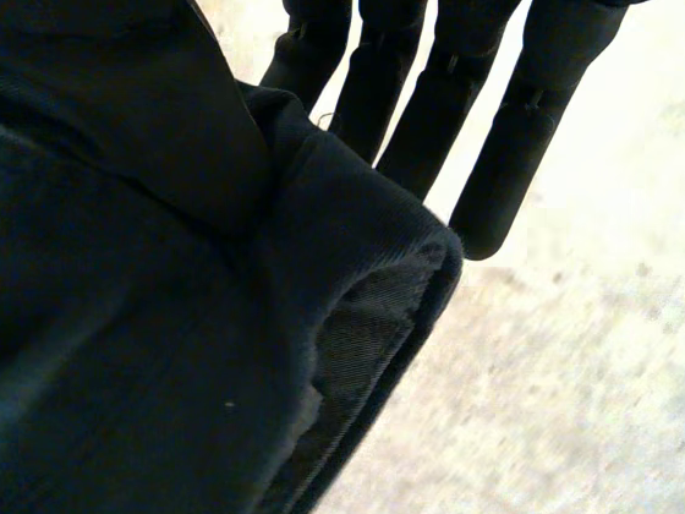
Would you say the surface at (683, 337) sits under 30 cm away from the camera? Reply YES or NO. NO.
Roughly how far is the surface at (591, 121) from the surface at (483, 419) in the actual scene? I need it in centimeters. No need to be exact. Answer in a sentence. As the crow flies, the surface at (591, 121) to the surface at (483, 419) is 46 cm.
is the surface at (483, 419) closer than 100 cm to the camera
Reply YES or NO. YES.
